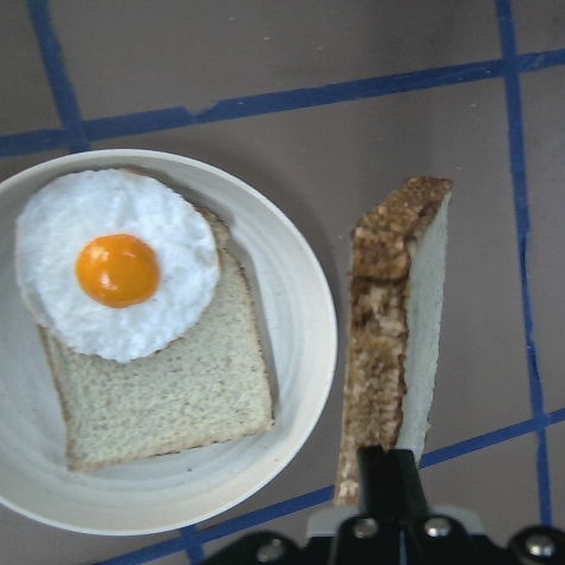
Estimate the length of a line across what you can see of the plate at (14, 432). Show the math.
True span ≈ 19.8 cm
Edge pixels: (150, 151), (150, 532)
Span in the image = 532 - 151 = 381 px
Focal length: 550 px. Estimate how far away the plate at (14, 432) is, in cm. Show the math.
Depth = focal length * true span / span in the image = 550 * 19.8 / 381 = 28.6 cm
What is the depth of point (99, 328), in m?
0.260
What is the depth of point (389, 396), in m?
0.152
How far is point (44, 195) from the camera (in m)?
0.246
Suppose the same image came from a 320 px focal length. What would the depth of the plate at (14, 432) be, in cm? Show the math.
Depth = focal length * true span / span in the image = 320 * 19.8 / 381 = 16.6 cm
